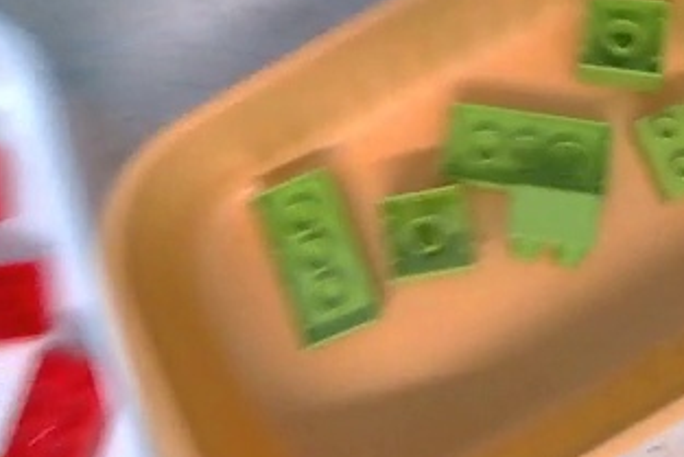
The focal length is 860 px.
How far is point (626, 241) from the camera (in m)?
0.329
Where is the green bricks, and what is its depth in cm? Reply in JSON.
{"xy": [527, 149], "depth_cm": 33.2}
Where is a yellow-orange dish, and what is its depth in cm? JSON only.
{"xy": [407, 455], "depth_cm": 31.7}
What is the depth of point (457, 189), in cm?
32.2
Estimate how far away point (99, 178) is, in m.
0.366
